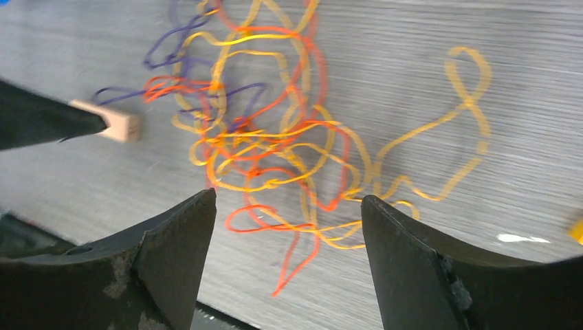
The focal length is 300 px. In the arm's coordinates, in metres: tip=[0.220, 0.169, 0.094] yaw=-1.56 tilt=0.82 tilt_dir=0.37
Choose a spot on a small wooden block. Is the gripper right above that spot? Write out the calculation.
Small wooden block: at (124, 123)
Where the gripper would land: (328, 174)
Error right in the image ≈ -0.187 m
Error up in the image ≈ 0.039 m
Image right, in the arm's axes = (cos(yaw), sin(yaw)) = (cos(-1.56), sin(-1.56)) = (0.011, -1.000)
Image up, in the arm's axes = (-sin(yaw), cos(yaw)) = (1.000, 0.011)
Move = error right × image right + error up × image up = -0.187 × (0.011, -1.000) + 0.039 × (1.000, 0.011) = (0.037, 0.187) m
New position = tip + move = (0.220, 0.169) + (0.037, 0.187) = (0.257, 0.356) m
Distance to move = √(0.037² + 0.187²) = 0.191 m
Lined up (within 0.02 m)? 0.191 ≥ 0.02, so no
